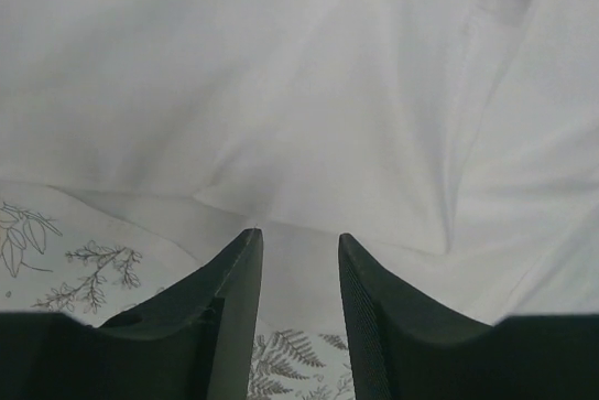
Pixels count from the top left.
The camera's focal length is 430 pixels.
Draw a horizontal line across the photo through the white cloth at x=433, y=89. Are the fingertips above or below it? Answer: Below
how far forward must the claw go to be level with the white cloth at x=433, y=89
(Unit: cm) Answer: 7.9 cm
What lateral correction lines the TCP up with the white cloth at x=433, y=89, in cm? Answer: Right by 6.1 cm
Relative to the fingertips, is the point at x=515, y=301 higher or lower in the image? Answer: Lower
